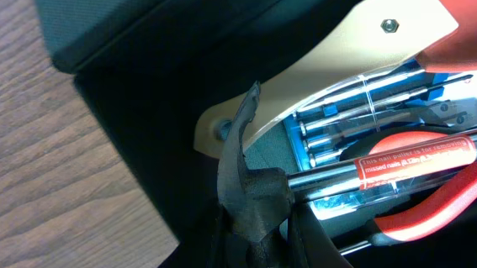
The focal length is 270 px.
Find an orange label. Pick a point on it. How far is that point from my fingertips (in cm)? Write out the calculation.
Where the fingertips would meet: at (258, 213), depth ≈ 9.5 cm
Orange label: at (439, 155), depth ≈ 9.2 cm
Forward = object depth - fingertip depth = 9.2 - 9.5 = -0.3 cm
Right of the fingertips ≈ 6.1 cm
Down from the fingertips ≈ -2.1 cm
Total distance = √(forward² + right² + down²) = √((-0.3)² + 6.1² + (-2.1)²) = 6.5 cm
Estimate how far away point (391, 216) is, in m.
0.14
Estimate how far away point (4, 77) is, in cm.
16.4
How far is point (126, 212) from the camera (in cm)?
17.3
